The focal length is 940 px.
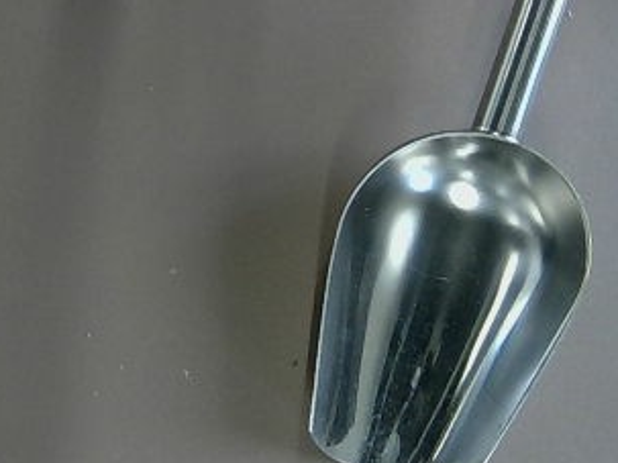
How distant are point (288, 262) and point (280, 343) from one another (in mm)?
34

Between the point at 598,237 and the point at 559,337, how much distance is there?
56 mm

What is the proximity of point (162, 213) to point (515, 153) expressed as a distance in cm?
14.4

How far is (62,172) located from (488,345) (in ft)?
0.614

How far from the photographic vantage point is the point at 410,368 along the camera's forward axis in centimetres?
39.2

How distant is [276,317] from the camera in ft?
1.318

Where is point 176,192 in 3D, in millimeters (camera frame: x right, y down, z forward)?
(-56, -16, 395)

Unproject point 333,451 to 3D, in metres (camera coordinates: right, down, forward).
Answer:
(0.009, 0.090, 0.397)

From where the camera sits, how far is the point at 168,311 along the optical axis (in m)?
0.395

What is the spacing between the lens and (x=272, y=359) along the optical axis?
40.2 centimetres

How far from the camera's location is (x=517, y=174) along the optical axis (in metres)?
0.375

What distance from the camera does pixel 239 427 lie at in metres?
0.400

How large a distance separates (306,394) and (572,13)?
20.0cm

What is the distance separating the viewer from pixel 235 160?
39.8cm

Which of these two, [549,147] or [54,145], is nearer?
[54,145]

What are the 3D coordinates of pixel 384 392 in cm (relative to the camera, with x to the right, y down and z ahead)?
(3.0, 6.5, 39.4)

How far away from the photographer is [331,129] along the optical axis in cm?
40.3

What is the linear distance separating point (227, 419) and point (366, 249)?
0.305 feet

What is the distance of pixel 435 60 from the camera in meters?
0.409

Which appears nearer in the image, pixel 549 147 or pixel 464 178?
pixel 464 178
